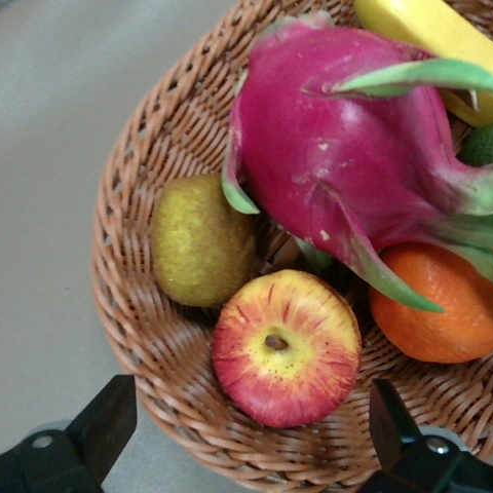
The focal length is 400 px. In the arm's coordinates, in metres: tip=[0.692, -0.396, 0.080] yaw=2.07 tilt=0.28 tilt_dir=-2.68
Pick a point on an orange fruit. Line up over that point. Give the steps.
Orange fruit: at (475, 326)
Spot straight below the gripper: (254, 398)
Error right in the picture ~ 0.096 m
Error up in the picture ~ 0.030 m
Picture right, in the arm's axes = (cos(yaw), sin(yaw)) = (cos(2.07), sin(2.07)) = (-0.479, 0.878)
Picture up, in the arm's axes = (-sin(yaw), cos(yaw)) = (-0.878, -0.479)
Move = error right * picture right + error up * picture up = 0.096 * (-0.479, 0.878) + 0.030 * (-0.878, -0.479) = (-0.072, 0.070) m
Target = tip + move = (0.692, -0.396) + (-0.072, 0.070) = (0.620, -0.326) m
Distance to move = sqrt((-0.072)**2 + 0.070**2) = 0.100 m
Already lined up (within 0.02 m)? 0.100 >= 0.02, so no
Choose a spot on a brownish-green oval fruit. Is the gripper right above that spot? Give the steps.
Brownish-green oval fruit: at (203, 240)
Spot straight below the gripper: (254, 398)
Error right in the picture ~ -0.023 m
Error up in the picture ~ 0.070 m
Picture right, in the arm's axes = (cos(yaw), sin(yaw)) = (cos(2.07), sin(2.07)) = (-0.479, 0.878)
Picture up, in the arm's axes = (-sin(yaw), cos(yaw)) = (-0.878, -0.479)
Move = error right * picture right + error up * picture up = -0.023 * (-0.479, 0.878) + 0.070 * (-0.878, -0.479) = (-0.050, -0.054) m
Target = tip + move = (0.692, -0.396) + (-0.050, -0.054) = (0.642, -0.450) m
Distance to move = sqrt((-0.050)**2 + (-0.054)**2) = 0.074 m
Lined up (within 0.02 m)? 0.074 >= 0.02, so no
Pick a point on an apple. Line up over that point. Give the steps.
Apple: at (288, 339)
Spot straight below the gripper: (254, 398)
Error right in the picture ~ 0.015 m
Error up in the picture ~ 0.025 m
Picture right, in the arm's axes = (cos(yaw), sin(yaw)) = (cos(2.07), sin(2.07)) = (-0.479, 0.878)
Picture up, in the arm's axes = (-sin(yaw), cos(yaw)) = (-0.878, -0.479)
Move = error right * picture right + error up * picture up = 0.015 * (-0.479, 0.878) + 0.025 * (-0.878, -0.479) = (-0.029, 0.001) m
Target = tip + move = (0.692, -0.396) + (-0.029, 0.001) = (0.663, -0.395) m
Distance to move = sqrt((-0.029)**2 + 0.001**2) = 0.029 m
Already lined up (within 0.02 m)? 0.029 >= 0.02, so no
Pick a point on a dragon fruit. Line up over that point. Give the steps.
Dragon fruit: at (340, 148)
Spot straight below the gripper: (254, 398)
Error right in the picture ~ 0.035 m
Error up in the picture ~ 0.097 m
Picture right, in the arm's axes = (cos(yaw), sin(yaw)) = (cos(2.07), sin(2.07)) = (-0.479, 0.878)
Picture up, in the arm's axes = (-sin(yaw), cos(yaw)) = (-0.878, -0.479)
Move = error right * picture right + error up * picture up = 0.035 * (-0.479, 0.878) + 0.097 * (-0.878, -0.479) = (-0.102, -0.016) m
Target = tip + move = (0.692, -0.396) + (-0.102, -0.016) = (0.590, -0.412) m
Distance to move = sqrt((-0.102)**2 + (-0.016)**2) = 0.103 m
Already lined up (within 0.02 m)? 0.103 >= 0.02, so no
